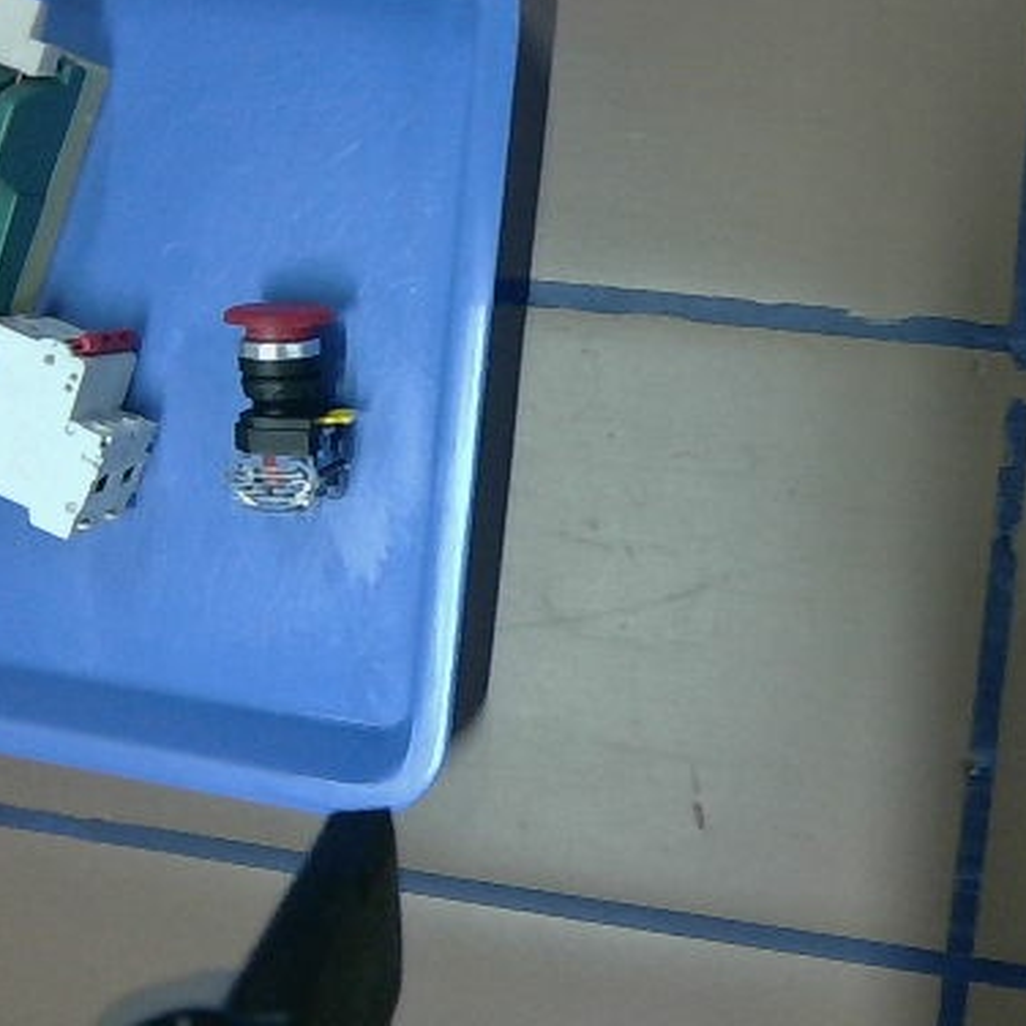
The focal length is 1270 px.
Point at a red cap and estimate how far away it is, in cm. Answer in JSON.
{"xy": [271, 323], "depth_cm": 45.8}
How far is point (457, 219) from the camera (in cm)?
47.1
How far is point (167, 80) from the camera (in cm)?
48.1
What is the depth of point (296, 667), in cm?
49.8
